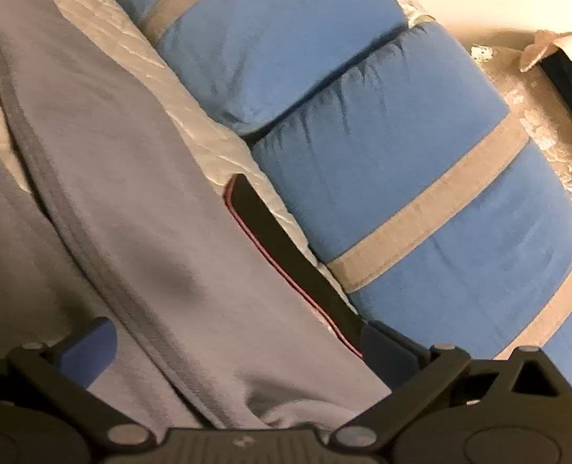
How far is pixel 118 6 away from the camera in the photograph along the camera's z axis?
0.437 metres

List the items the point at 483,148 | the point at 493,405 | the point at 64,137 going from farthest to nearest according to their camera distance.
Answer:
the point at 483,148, the point at 64,137, the point at 493,405

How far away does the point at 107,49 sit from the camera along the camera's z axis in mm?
349

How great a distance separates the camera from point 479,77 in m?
0.440

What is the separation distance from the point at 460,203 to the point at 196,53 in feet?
1.178

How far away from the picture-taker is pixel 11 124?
17.3cm

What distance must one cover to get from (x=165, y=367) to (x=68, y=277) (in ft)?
0.199

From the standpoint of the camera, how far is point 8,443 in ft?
0.141

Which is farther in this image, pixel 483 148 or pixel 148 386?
pixel 483 148

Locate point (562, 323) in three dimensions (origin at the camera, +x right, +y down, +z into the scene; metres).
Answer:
(0.370, 0.118, 0.408)

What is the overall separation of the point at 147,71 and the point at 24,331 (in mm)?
350

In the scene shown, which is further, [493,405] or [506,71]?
[506,71]

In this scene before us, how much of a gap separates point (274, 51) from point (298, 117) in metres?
0.085

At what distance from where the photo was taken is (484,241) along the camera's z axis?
1.354 feet

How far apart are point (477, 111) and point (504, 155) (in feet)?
0.210

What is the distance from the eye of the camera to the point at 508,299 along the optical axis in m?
0.410

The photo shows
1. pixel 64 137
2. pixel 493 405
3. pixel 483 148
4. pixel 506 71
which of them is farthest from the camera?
pixel 506 71

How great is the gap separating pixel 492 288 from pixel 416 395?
40.7 centimetres

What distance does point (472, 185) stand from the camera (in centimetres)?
41.5

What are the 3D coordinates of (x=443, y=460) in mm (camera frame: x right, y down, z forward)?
(25, 35, 49)

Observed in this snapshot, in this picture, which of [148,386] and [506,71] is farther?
[506,71]

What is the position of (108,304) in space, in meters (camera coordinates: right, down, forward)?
(-0.080, 0.034, 0.162)

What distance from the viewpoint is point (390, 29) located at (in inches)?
18.63
